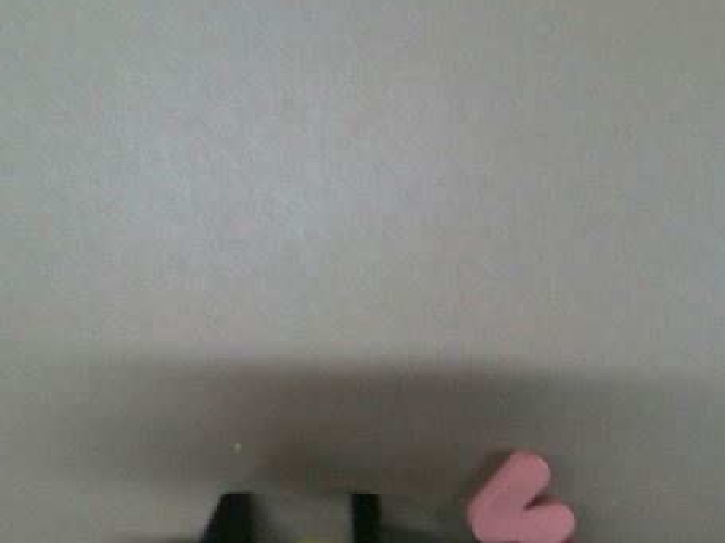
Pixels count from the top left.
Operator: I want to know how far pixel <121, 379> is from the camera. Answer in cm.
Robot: It's about 15 centimeters away.
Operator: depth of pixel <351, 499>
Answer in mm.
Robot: I'd estimate 153 millimeters.
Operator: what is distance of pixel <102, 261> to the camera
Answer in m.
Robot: 0.15 meters or so.
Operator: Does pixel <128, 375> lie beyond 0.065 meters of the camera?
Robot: yes
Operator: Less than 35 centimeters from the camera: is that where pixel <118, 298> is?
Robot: yes
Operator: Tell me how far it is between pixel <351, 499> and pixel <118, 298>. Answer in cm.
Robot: approx 8 centimeters
